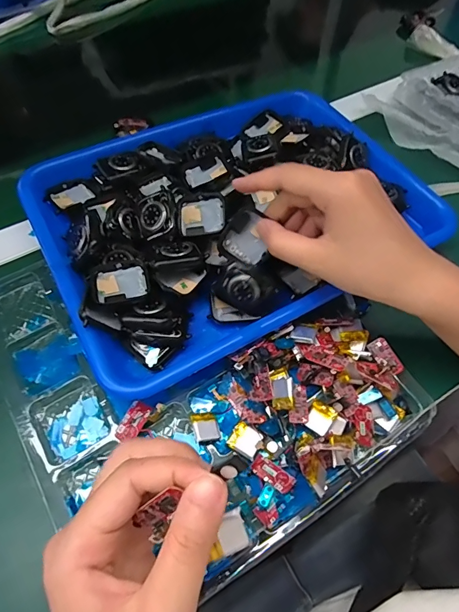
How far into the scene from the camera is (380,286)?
253 millimetres

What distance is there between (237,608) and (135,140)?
0.47 meters

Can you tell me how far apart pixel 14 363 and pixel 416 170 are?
433 mm

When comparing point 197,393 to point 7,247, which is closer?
point 197,393

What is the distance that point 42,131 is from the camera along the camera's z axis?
1.04 metres

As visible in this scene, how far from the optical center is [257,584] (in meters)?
0.42

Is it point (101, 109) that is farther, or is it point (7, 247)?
point (101, 109)

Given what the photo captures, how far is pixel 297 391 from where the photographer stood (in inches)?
11.60

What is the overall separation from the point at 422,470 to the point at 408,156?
1.197 feet

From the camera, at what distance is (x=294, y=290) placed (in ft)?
1.06

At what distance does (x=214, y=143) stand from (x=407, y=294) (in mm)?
230

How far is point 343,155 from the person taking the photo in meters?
0.38

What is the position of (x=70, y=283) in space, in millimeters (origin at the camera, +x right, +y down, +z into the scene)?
(-121, -17, 306)

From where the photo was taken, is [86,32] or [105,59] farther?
[105,59]

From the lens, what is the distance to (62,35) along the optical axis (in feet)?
1.81

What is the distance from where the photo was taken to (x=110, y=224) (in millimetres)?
326

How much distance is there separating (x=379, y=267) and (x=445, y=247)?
21.2 centimetres

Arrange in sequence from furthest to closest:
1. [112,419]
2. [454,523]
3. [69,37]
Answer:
[69,37]
[454,523]
[112,419]

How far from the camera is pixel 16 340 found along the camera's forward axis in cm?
31.5

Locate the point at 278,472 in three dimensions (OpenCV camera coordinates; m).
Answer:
(0.032, 0.110, 0.266)

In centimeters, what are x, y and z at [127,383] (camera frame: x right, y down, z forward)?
(-6.8, 5.2, 26.9)

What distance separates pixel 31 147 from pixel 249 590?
1.08m

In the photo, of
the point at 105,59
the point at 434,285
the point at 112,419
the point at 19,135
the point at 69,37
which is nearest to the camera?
the point at 434,285
